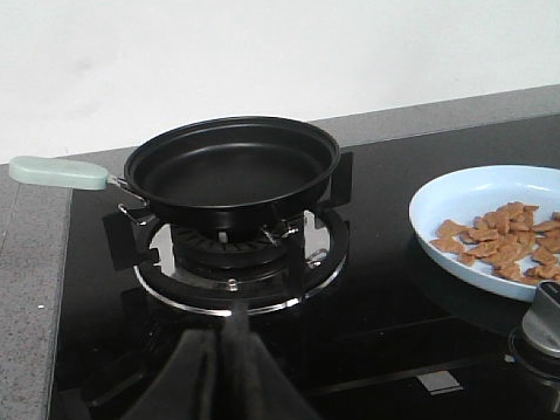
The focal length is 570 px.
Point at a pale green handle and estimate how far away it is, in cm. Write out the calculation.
Location: (63, 173)
Endpoints: (10, 167), (108, 178)
Size in the image = sqrt((108 - 10)^2 + (178 - 167)^2) = 99 px
Real size: about 6.2 cm
Depth = focal length * real size / size in the image = 570 * 6.2 / 99 = 35.7 cm
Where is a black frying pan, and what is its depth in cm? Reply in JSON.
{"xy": [232, 173], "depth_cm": 48.4}
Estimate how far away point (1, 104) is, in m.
0.654
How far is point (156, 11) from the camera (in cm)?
62.9
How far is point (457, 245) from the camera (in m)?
0.449
